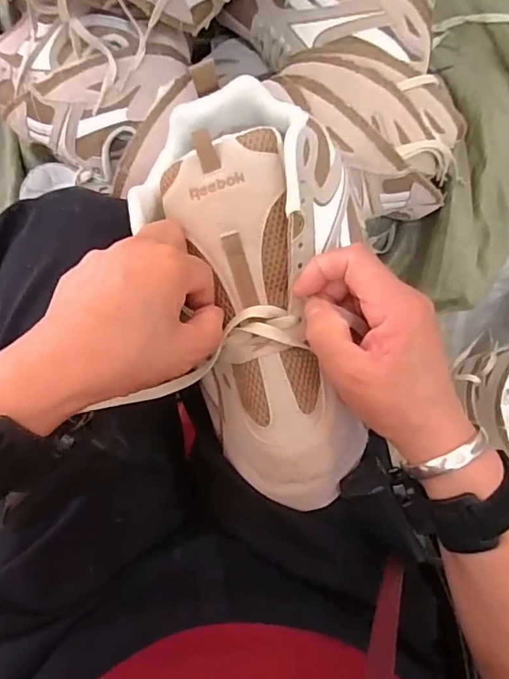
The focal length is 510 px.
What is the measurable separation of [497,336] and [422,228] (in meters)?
0.25

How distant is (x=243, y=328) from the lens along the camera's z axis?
314 millimetres

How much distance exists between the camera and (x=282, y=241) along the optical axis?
1.014ft

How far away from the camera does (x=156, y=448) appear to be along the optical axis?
35.7cm

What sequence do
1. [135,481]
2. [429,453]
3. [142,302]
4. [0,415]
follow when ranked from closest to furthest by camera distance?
[0,415] < [142,302] < [429,453] < [135,481]

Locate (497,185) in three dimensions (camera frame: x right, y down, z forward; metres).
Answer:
(0.250, -0.157, 0.558)

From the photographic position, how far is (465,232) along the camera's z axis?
21.82 inches

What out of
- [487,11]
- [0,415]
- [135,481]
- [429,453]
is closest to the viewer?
[0,415]

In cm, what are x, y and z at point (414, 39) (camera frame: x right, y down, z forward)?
(13.9, -26.0, 47.4)

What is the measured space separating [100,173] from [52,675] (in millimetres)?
423

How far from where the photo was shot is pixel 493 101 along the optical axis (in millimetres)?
558

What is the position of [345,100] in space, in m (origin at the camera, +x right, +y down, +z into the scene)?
(0.073, -0.194, 0.438)

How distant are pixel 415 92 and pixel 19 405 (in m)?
0.41

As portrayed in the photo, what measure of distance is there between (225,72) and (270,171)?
312mm

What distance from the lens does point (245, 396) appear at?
12.73 inches

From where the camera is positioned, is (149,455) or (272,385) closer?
(272,385)

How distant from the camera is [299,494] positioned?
33.4 cm

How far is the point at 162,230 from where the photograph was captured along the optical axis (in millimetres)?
294

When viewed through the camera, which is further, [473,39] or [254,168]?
[473,39]

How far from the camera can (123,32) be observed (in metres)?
0.47

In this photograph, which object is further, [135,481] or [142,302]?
[135,481]

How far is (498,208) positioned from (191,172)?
396mm

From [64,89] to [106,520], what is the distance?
368 millimetres
